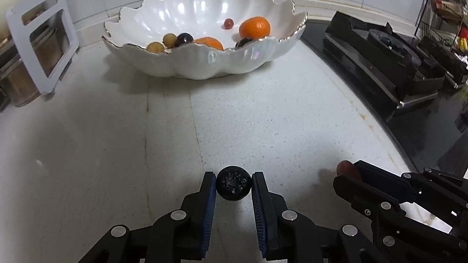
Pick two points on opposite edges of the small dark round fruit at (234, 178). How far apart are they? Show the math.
True size ≈ 2.2 cm
Edge pixels: (234, 165), (234, 200)
Size in the image = 200 - 165 = 35 px
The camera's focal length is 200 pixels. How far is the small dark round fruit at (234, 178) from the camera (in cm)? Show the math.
Distance from the camera = focal length · true size / size in the image = 200 · 2.2 / 35 = 12.6 cm
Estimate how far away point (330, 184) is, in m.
0.151
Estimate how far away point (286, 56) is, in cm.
28.2
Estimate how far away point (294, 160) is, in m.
0.167
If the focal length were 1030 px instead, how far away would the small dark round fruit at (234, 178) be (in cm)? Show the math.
Distance from the camera = focal length · true size / size in the image = 1030 · 2.2 / 35 = 64.7 cm
